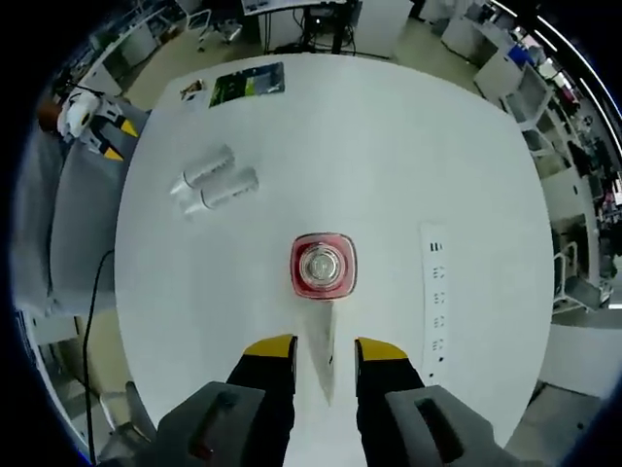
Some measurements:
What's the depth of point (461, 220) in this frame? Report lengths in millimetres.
316 mm
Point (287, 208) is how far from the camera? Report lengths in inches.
11.2 in
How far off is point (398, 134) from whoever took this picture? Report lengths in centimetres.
32.3 cm
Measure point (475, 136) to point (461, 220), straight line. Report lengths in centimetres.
25.9 cm
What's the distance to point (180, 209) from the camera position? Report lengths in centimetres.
26.8 cm
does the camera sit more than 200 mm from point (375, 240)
Yes
